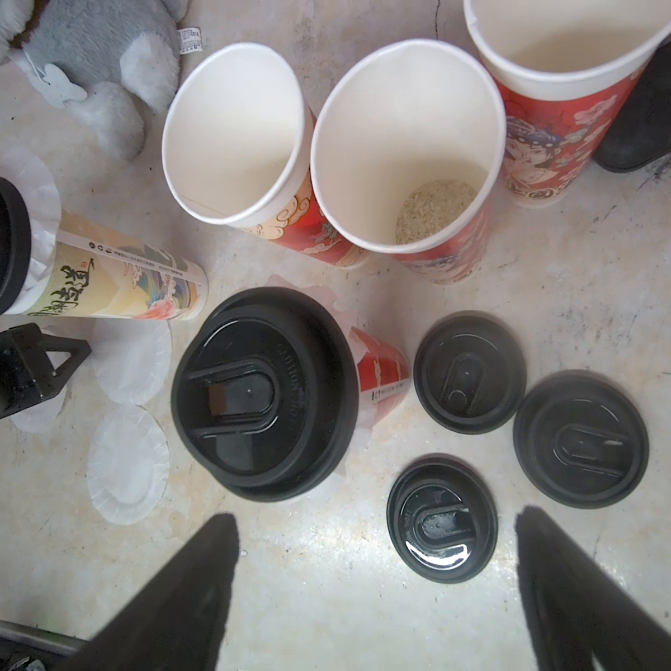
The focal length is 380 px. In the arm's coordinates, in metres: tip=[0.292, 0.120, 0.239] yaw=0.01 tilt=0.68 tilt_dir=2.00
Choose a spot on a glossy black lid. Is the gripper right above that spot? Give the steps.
Glossy black lid: pixel (471, 362)
Going straight down, the gripper lands at: (460, 439)
Offset right in the picture ≈ 0.011 m
Offset up in the picture ≈ 0.058 m
Picture right, in the arm's axes = (cos(yaw), sin(yaw)) = (cos(0.01), sin(0.01)) = (1.000, 0.010)
Picture up, in the arm's axes = (-sin(yaw), cos(yaw)) = (-0.010, 1.000)
Move = offset right × picture right + offset up × picture up = 0.011 × (1.000, 0.010) + 0.058 × (-0.010, 1.000) = (0.010, 0.058) m
New position = tip + move = (0.292, 0.120) + (0.010, 0.058) = (0.302, 0.178) m
Distance to move = √(0.010² + 0.058²) = 0.059 m
Lined up (within 0.02 m)? 0.059 ≥ 0.02, so no
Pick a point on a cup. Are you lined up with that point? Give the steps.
Cup: pixel (411, 127)
Going straight down, the gripper lands at: (460, 439)
Offset right in the picture ≈ -0.010 m
Offset up in the picture ≈ 0.170 m
Picture right, in the arm's axes = (cos(yaw), sin(yaw)) = (cos(0.01), sin(0.01)) = (1.000, 0.010)
Picture up, in the arm's axes = (-sin(yaw), cos(yaw)) = (-0.010, 1.000)
Move = offset right × picture right + offset up × picture up = -0.010 × (1.000, 0.010) + 0.170 × (-0.010, 1.000) = (-0.012, 0.170) m
New position = tip + move = (0.292, 0.120) + (-0.012, 0.170) = (0.280, 0.290) m
Distance to move = √((-0.012)² + 0.170²) = 0.170 m
Lined up (within 0.02 m)? 0.170 ≥ 0.02, so no
